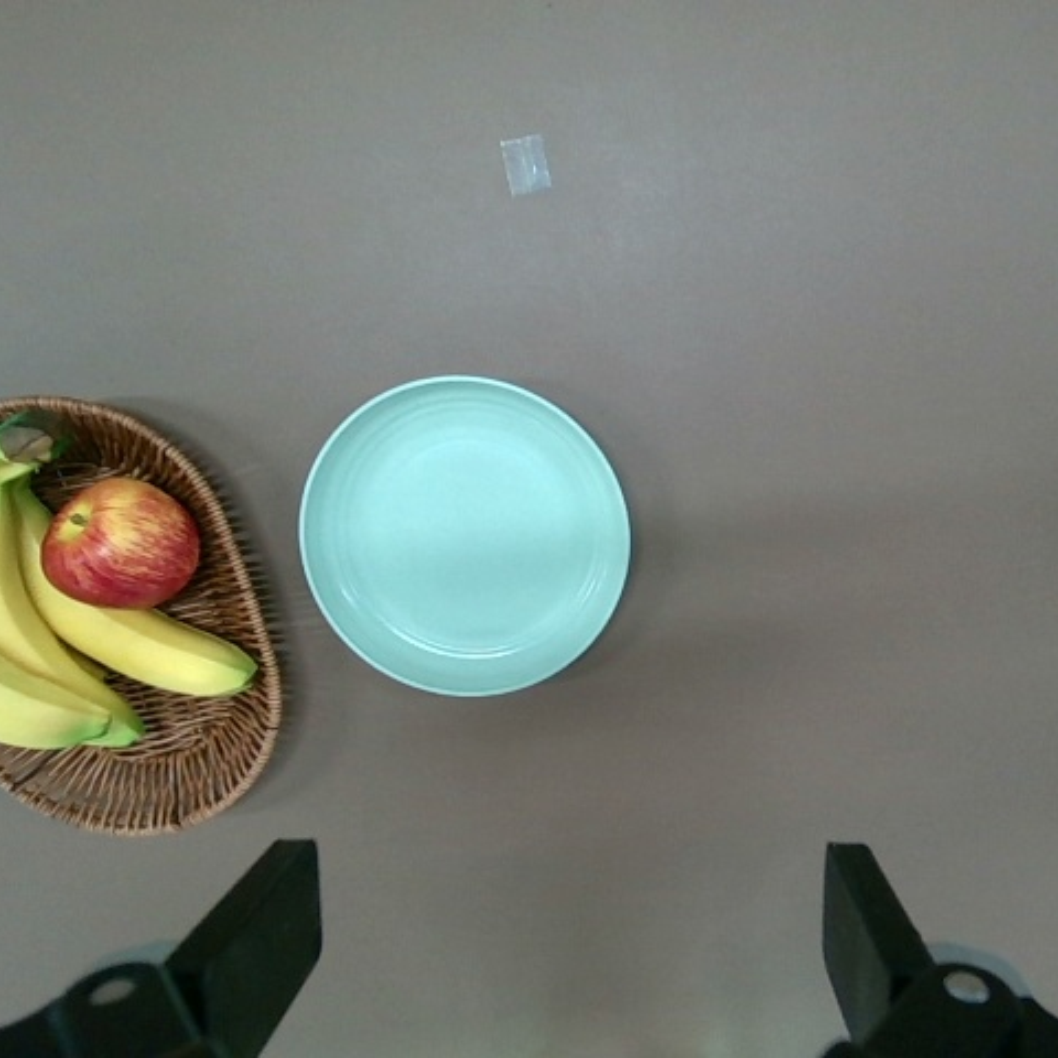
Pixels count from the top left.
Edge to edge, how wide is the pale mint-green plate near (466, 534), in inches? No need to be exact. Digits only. 8
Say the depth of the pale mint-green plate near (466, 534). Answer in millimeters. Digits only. 533
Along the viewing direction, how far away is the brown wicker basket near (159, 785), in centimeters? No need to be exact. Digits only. 55
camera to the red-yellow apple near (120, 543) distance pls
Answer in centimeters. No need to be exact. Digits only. 46
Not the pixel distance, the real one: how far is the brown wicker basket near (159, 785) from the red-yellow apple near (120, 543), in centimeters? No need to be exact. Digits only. 19
